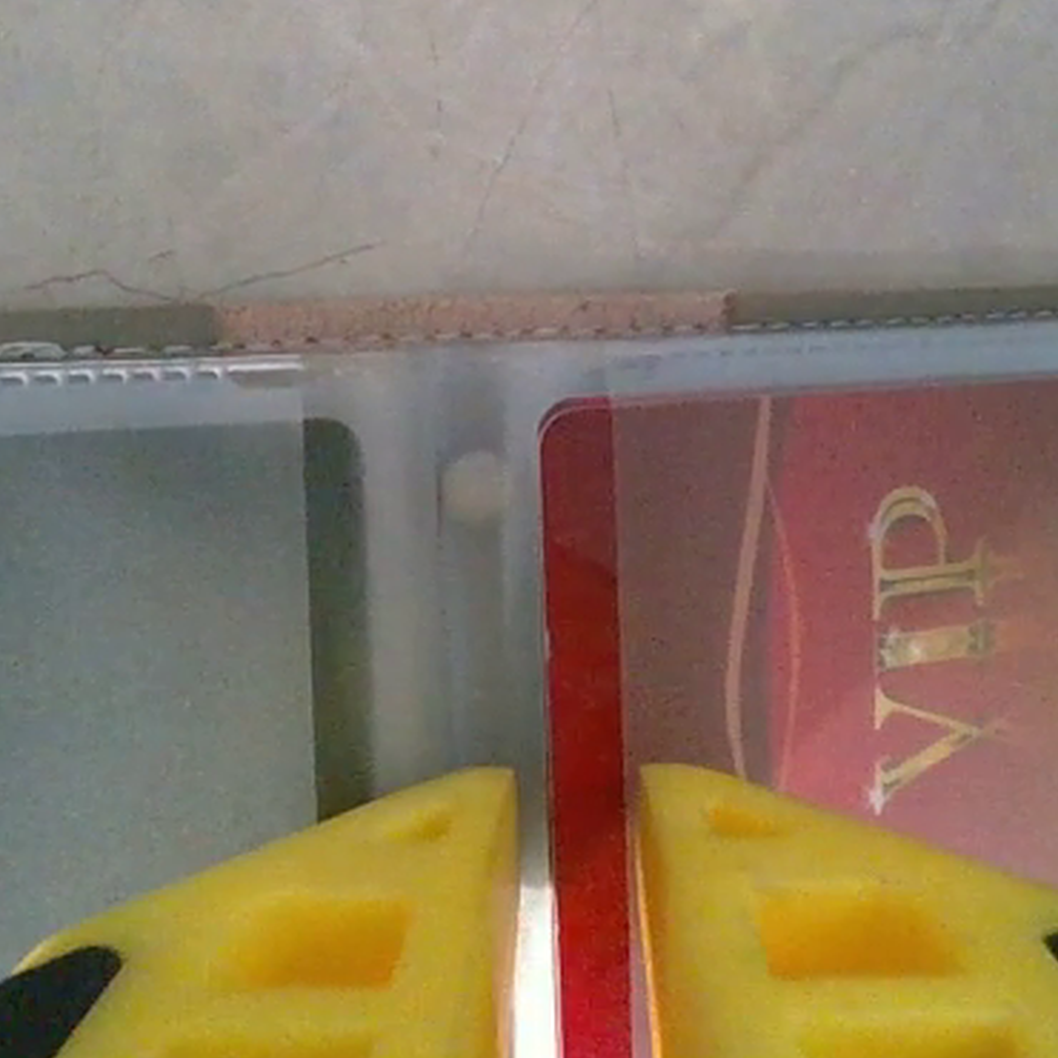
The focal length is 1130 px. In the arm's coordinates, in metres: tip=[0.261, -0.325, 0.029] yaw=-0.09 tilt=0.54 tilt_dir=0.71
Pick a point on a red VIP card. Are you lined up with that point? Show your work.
Red VIP card: pixel (822, 596)
Spot straight below the gripper: (576, 826)
Error right in the image ≈ 0.021 m
Error up in the image ≈ 0.018 m
Image right, in the arm's axes = (cos(yaw), sin(yaw)) = (cos(-0.09), sin(-0.09)) = (0.996, -0.090)
Image up, in the arm's axes = (-sin(yaw), cos(yaw)) = (0.090, 0.996)
Move = error right · image right + error up · image up = 0.021 · (0.996, -0.090) + 0.018 · (0.090, 0.996) = (0.023, 0.016) m
Target = tip + move = (0.261, -0.325) + (0.023, 0.016) = (0.284, -0.309) m
Length of the move = √(0.023² + 0.016²) = 0.028 m
Lined up (within 0.02 m)? 0.028 ≥ 0.02, so no
